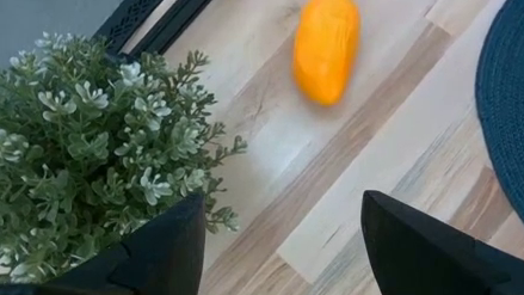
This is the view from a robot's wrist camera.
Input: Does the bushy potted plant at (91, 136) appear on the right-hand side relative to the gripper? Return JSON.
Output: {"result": false}
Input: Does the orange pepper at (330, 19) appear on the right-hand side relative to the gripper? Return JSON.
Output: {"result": true}
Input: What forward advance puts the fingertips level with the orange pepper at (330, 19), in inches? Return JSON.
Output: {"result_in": 10.6}
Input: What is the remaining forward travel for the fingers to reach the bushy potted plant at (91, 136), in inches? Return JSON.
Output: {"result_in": 3.8}
